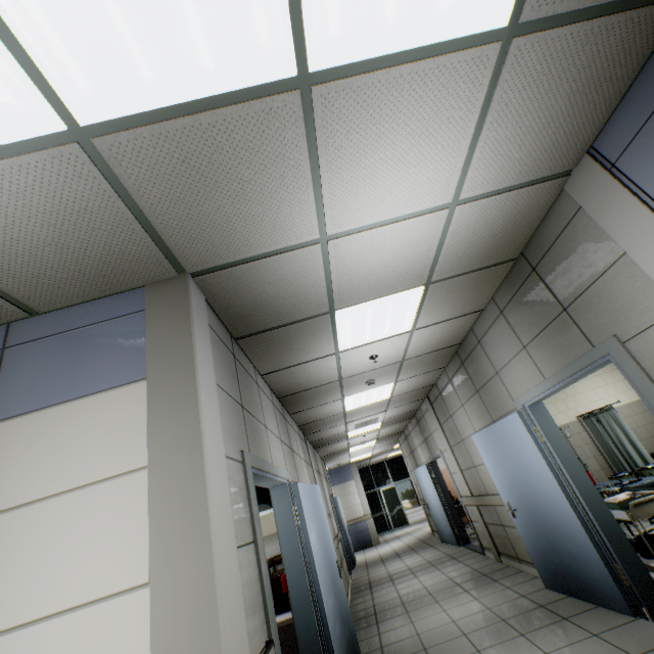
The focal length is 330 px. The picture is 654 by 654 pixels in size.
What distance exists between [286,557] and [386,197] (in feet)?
11.7

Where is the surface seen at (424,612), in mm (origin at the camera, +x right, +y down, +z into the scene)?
(1464, 4285, 4906)

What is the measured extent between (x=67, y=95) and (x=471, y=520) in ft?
28.8

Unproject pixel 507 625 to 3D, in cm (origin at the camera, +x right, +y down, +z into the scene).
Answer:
(207, 342, 375)

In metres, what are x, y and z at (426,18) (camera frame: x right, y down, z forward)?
(0.43, -1.32, 1.40)

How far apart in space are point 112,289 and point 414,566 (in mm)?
9000

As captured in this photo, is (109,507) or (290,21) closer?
(290,21)

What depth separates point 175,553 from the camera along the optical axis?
1.48 m

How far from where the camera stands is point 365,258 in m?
2.66

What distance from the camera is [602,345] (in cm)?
267

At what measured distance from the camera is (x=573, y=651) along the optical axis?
293 centimetres

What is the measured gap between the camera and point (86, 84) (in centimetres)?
127

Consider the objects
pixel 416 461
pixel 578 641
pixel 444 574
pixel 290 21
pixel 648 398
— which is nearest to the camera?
pixel 290 21

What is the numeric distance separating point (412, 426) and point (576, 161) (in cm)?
871

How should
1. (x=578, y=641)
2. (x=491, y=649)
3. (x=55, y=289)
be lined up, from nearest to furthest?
(x=55, y=289), (x=578, y=641), (x=491, y=649)

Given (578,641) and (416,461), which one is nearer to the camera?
(578,641)

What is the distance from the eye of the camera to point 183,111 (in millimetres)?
1448

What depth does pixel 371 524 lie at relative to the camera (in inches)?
548

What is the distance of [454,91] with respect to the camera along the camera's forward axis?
170 cm

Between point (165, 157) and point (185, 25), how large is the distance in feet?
1.78

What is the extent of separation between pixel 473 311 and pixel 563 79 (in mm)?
2708

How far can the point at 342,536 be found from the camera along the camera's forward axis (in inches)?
406

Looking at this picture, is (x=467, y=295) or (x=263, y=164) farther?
(x=467, y=295)
